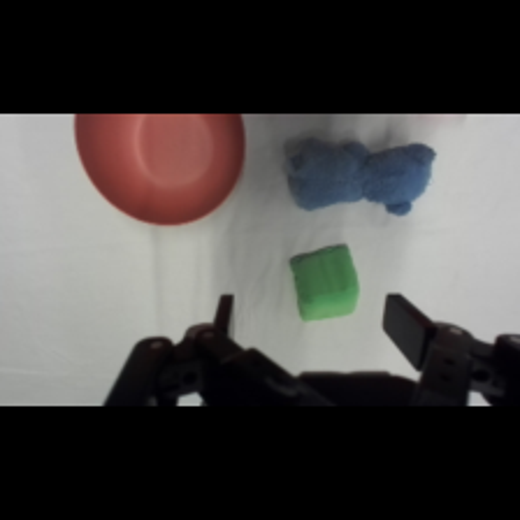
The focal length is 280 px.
### If I pad the canvas so the blue lumpy block at x=360, y=177 ends up centred, which side needs no padding, right or left?
Left.

### Trimming the image from the bottom edge upward, which of the blue lumpy block at x=360, y=177 or the green triangle stays visible longer?
The blue lumpy block.

### Should a rope on the pink bowl at x=161, y=165 be pulled rightwards to centre it in the frame?
Yes.

